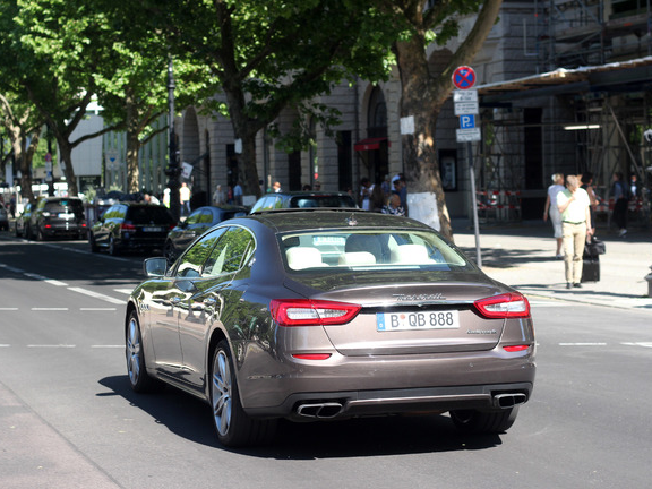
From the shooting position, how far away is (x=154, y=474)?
6724mm

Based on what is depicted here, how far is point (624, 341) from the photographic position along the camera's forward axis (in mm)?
12974

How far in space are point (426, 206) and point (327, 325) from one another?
1664 cm

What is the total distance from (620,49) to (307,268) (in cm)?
2887

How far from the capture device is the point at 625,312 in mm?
16184

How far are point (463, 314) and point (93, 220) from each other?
4127 centimetres

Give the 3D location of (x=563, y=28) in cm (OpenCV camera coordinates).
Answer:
(715, -650, 3681)

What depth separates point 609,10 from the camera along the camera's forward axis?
34.1 meters

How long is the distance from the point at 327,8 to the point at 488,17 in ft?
29.7

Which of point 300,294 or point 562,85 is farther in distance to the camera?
point 562,85

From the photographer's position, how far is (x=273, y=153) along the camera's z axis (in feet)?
195

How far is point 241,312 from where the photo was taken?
722 cm

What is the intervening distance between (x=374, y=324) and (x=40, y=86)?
5147 centimetres

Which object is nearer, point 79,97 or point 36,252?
point 36,252

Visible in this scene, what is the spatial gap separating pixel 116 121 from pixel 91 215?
47.5ft

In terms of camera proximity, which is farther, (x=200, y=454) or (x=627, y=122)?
(x=627, y=122)

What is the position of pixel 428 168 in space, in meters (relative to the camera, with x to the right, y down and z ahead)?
(1.96, -1.46, 23.37)

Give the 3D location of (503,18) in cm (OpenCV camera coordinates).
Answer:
(567, -723, 3909)

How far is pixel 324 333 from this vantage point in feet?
22.2

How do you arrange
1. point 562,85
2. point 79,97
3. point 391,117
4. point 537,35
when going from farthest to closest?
point 79,97 > point 391,117 > point 537,35 > point 562,85

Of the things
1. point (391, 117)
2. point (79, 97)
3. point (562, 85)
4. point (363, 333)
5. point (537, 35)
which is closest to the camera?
point (363, 333)

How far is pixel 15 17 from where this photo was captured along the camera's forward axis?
148ft

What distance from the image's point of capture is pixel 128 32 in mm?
33067
